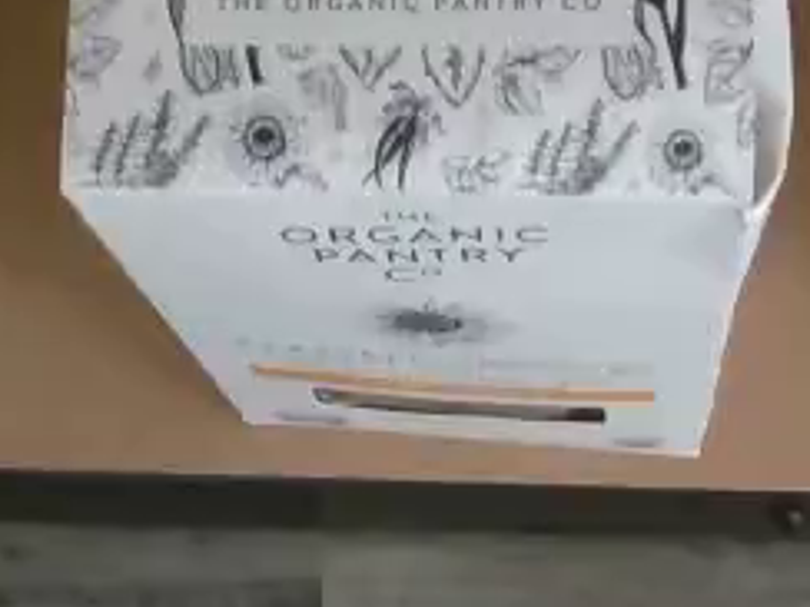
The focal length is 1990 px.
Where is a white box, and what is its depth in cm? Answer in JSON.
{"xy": [433, 137], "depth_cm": 33.7}
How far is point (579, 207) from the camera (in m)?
0.34
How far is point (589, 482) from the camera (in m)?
0.52
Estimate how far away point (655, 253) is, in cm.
36.3
